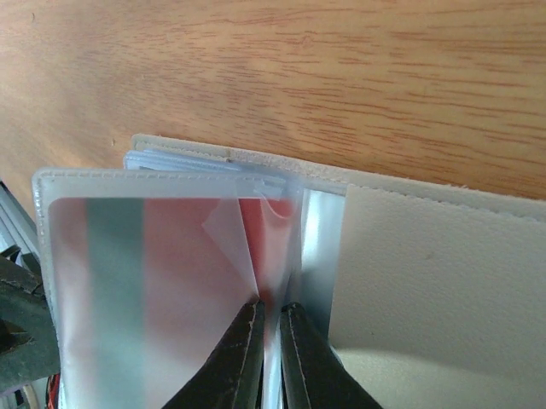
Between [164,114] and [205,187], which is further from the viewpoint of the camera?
[164,114]

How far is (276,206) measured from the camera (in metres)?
0.084

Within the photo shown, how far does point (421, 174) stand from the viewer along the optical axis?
0.065 metres

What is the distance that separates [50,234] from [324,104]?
66 mm

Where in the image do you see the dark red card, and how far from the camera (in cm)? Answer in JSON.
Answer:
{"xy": [170, 273], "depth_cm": 8.0}

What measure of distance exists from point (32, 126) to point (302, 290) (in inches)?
11.09

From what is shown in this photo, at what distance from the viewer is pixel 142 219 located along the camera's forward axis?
0.075 m

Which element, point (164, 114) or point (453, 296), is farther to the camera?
point (164, 114)

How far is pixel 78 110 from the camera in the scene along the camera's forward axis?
7.48 inches

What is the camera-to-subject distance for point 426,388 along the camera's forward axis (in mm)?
71

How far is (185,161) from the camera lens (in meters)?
0.116

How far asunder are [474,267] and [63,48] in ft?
0.731

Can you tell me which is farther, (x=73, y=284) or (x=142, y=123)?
(x=142, y=123)

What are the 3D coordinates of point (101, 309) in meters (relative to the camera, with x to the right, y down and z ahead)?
(-0.038, 0.025, 0.076)

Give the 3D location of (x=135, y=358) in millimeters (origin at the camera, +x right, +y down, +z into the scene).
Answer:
(-33, 38, 81)

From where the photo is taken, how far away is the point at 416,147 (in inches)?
2.56

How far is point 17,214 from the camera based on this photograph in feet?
1.292
